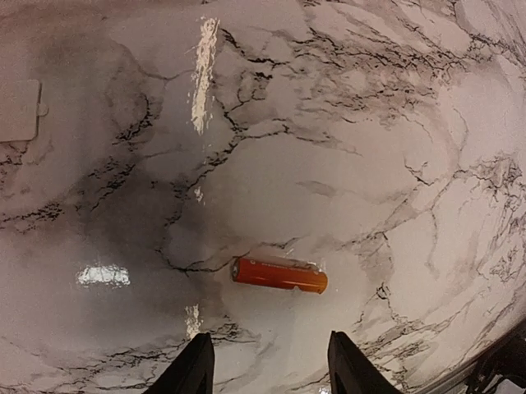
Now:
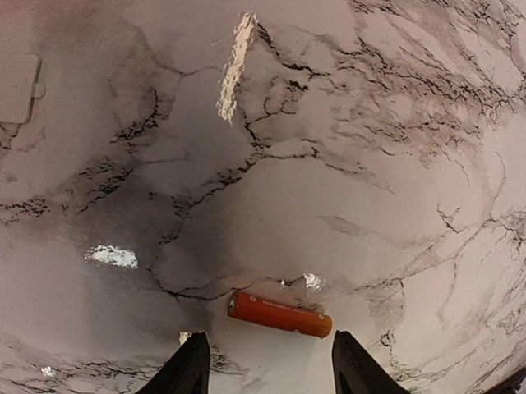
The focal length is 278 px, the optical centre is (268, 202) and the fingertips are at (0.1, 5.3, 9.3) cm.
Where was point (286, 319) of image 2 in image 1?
[285, 279]
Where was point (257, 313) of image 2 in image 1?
[259, 275]
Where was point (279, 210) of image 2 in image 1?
[263, 182]
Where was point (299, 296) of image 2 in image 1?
[293, 257]
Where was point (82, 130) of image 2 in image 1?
[86, 138]
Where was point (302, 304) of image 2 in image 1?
[297, 264]
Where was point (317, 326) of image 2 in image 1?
[314, 283]
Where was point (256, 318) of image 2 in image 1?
[259, 280]
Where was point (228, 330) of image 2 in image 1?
[235, 297]
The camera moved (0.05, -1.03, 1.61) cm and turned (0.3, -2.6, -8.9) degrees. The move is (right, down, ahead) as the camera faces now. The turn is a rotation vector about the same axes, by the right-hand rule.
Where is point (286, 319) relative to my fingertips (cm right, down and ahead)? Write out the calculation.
Same point in image 1: (285, 279)
Lens distortion: too large to triangulate
Depth by eye ~ 9.8 cm
Right of the camera ~ 0.7 cm
Down from the camera ~ 4.4 cm
From the fingertips = (right, down, depth) - fingertips = (0.7, 4.4, 9.8) - (0.1, 5.3, 9.3) = (0.6, -0.9, 0.5) cm
Between the fingers? maybe
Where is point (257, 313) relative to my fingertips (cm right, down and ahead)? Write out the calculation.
Same point in image 1: (259, 275)
Lens distortion: too large to triangulate
Depth by eye ~ 9.4 cm
Right of the camera ~ -0.4 cm
Down from the camera ~ 4.0 cm
From the fingertips = (right, down, depth) - fingertips = (-0.4, 4.0, 9.4) - (0.1, 5.3, 9.3) = (-0.5, -1.3, 0.1) cm
Between the fingers? maybe
